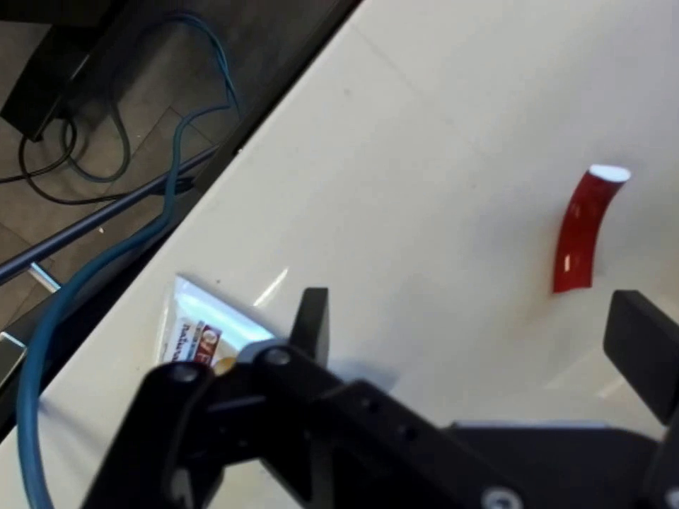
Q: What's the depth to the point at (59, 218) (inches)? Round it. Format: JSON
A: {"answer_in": 45}
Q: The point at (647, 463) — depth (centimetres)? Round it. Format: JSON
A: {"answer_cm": 8}
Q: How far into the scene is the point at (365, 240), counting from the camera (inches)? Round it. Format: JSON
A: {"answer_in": 9}
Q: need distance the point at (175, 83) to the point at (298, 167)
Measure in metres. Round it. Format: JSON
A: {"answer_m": 0.92}
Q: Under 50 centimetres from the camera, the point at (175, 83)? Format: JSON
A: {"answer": false}
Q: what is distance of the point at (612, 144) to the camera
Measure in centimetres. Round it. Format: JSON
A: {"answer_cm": 20}
